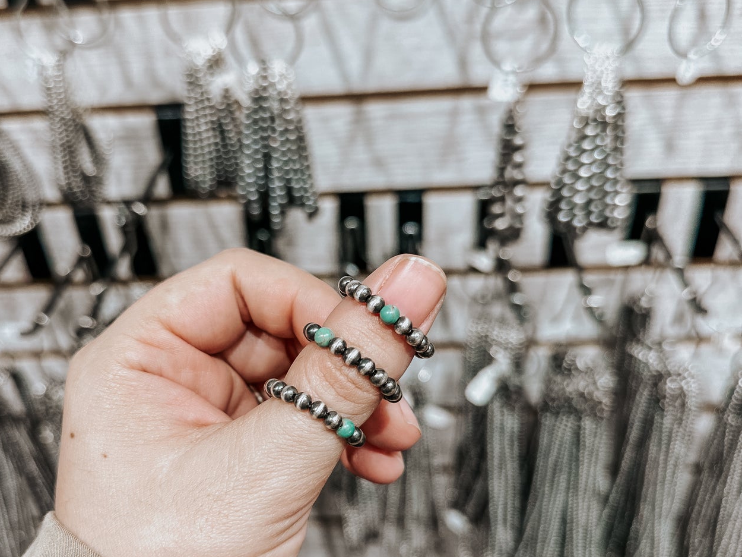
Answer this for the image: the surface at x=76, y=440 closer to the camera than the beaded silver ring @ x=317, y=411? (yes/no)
no
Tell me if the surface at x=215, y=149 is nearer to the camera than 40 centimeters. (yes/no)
yes
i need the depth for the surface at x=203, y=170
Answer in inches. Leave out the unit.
9.9
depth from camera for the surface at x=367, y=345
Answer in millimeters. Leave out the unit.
170
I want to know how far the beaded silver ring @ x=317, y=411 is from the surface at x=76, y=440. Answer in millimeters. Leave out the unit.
62
